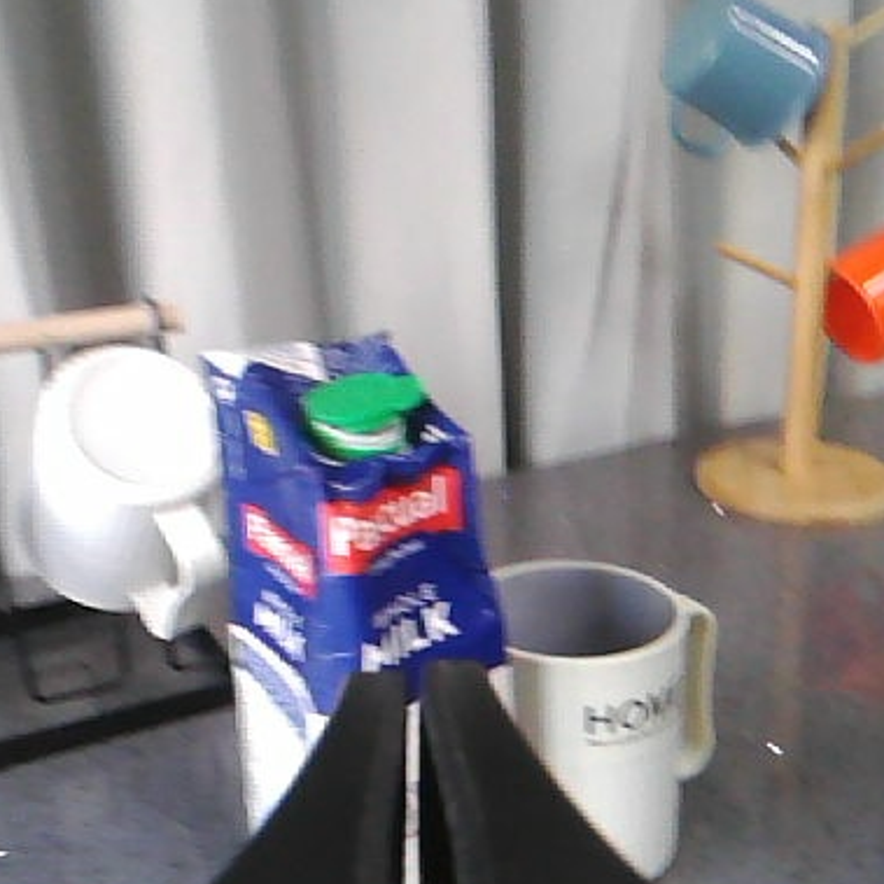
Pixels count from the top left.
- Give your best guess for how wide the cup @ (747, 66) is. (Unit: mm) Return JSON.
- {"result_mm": 97}
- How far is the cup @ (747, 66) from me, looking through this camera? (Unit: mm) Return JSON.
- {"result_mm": 676}
